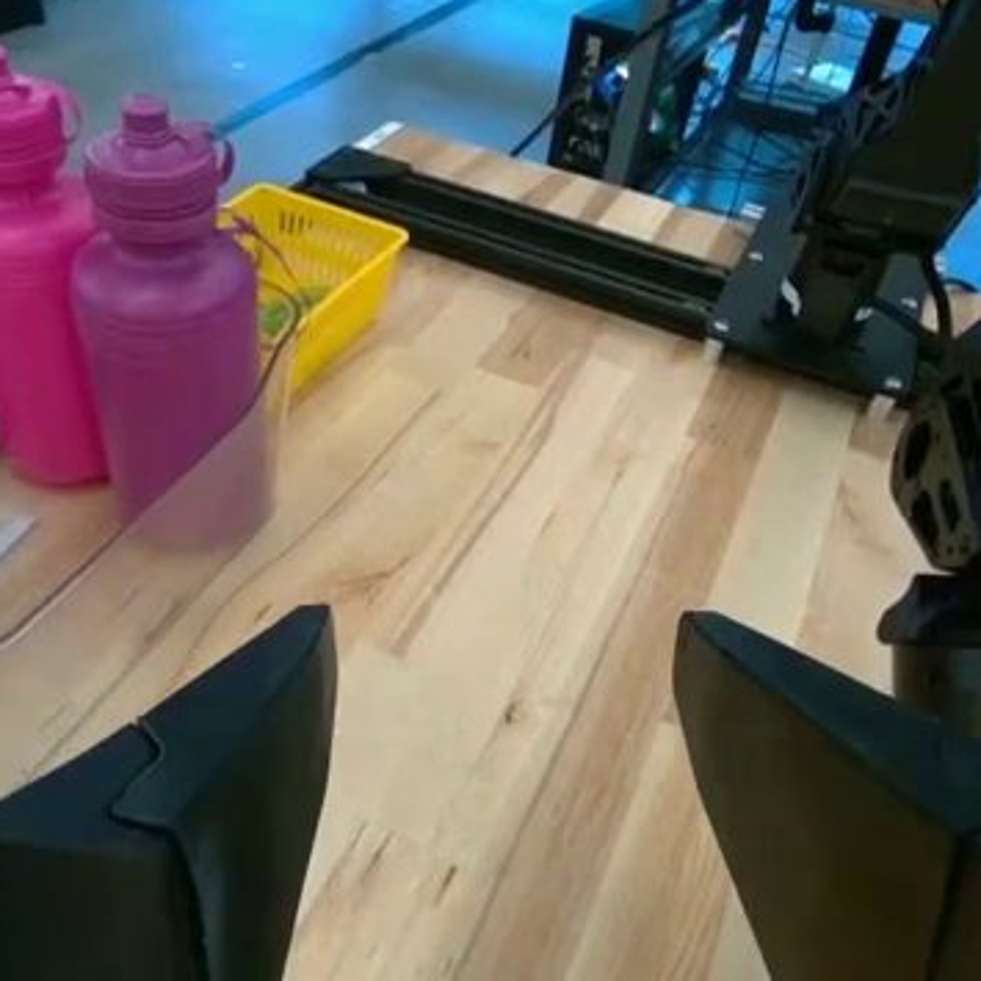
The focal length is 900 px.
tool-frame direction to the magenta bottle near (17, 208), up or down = up
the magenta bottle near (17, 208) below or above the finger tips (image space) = above
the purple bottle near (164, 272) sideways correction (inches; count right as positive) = -4.4
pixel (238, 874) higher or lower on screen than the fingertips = lower
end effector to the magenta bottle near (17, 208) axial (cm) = 27.4
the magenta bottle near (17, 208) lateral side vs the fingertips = left
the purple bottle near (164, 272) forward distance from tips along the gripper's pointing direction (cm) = 24.5
